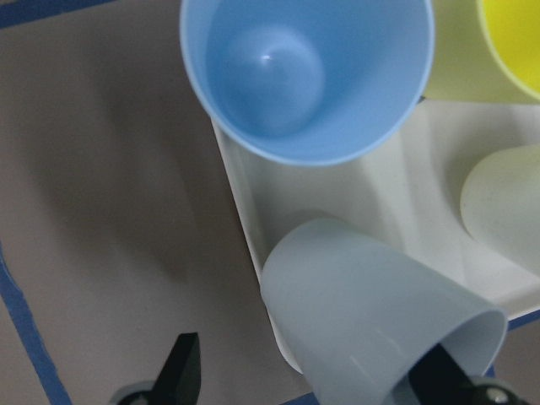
0.1 m: is the point at (256, 24) farther than that from the camera?

yep

how about the point at (29, 274), is it farther than 0.3 m from the camera

nope

At what distance from the camera does the point at (111, 218) appear in m? Number only.

0.192

How long would a straight line from the point at (29, 274) to the point at (256, 24) be in m? Number only.

0.160

Estimate the real-world distance between the point at (41, 79) and the point at (517, 290). Report lengths in m. Number only.

0.281

Kindly provide the distance between the point at (111, 218) and the point at (17, 180). Report lengths in m. Number only.

0.045

